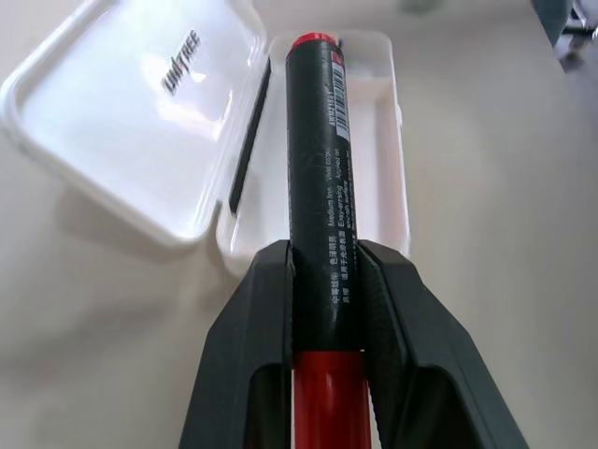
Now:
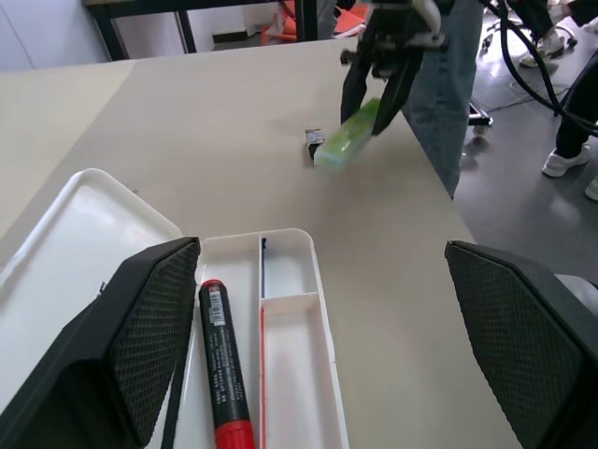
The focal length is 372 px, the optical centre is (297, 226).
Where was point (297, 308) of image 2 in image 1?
[368, 98]
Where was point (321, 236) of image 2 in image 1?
[398, 51]
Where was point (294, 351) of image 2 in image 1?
[360, 131]
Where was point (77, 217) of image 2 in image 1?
out of view
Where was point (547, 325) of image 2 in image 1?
on the gripper
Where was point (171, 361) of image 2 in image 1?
on the gripper
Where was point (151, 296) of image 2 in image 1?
on the gripper
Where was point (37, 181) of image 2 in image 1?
out of view
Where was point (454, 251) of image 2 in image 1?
on the gripper
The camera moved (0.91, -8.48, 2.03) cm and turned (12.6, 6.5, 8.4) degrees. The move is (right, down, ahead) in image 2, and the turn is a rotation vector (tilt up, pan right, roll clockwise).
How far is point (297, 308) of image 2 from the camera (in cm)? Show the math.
In image 1: (368, 98)
Lens distortion: small
Without the rotation = (368, 98) rotated by (-12.6, -6.5, -8.4) degrees = (310, 180)
Parallax in y = 180 − 308 = -128 px
Pixels from centre = 180 − 226 = -46 px
Depth = (focal length × move down − pixels from centre × move ahead) ÷ parallax = (372 × (-8.48) − (-46) × 2.03) ÷ (-128) = (-3154.56 − (-93.38)) ÷ (-128) = -3061.18 ÷ (-128) = 23.9 cm
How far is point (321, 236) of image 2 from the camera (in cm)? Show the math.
In image 1: (398, 51)
Lens distortion: small
Without the rotation = (398, 51) rotated by (-12.6, -6.5, -8.4) degrees = (330, 137)
Parallax in y = 137 − 236 = -99 px
Pixels from centre = 137 − 226 = -89 px
Depth = (focal length × move down − pixels from centre × move ahead) ÷ parallax = (372 × (-8.48) − (-89) × 2.03) ÷ (-99) = (-3154.56 − (-180.67)) ÷ (-99) = -2973.89 ÷ (-99) = 30.0 cm
